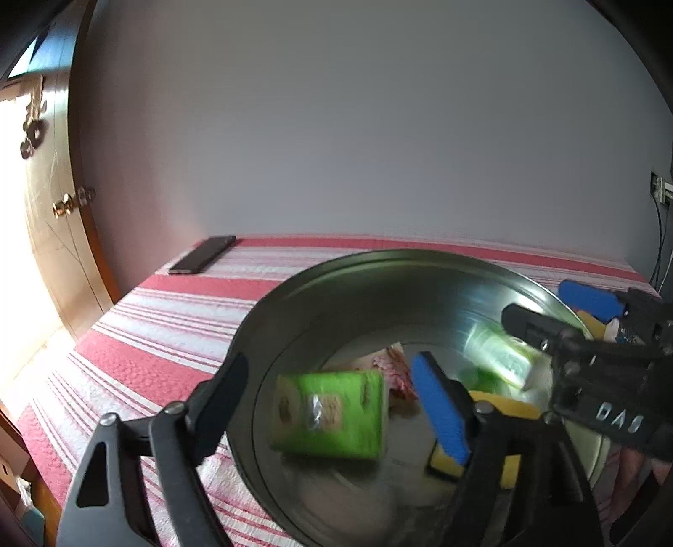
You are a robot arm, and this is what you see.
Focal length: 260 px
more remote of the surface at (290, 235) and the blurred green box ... surface at (290, 235)
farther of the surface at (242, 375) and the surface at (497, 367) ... surface at (497, 367)
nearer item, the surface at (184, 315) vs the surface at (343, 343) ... surface at (343, 343)
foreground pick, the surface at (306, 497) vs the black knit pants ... no black knit pants in view
